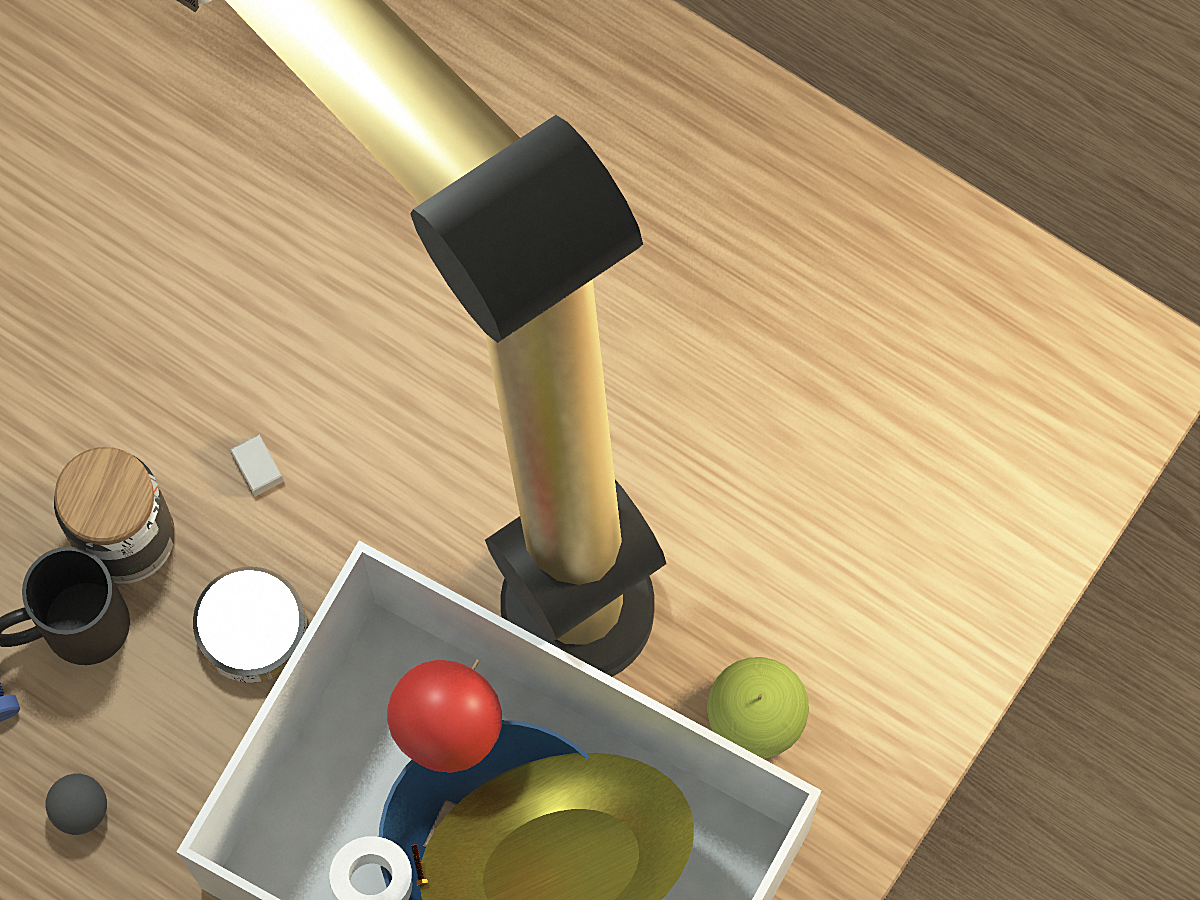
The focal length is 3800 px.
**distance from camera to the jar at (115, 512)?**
2.80 metres

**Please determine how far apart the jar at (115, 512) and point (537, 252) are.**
0.80 metres

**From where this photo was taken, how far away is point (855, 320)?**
2.97 metres

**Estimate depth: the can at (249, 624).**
2.88 metres

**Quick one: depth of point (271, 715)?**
2.74 metres

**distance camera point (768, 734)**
2.82 metres

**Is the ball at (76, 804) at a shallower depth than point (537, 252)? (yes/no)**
No

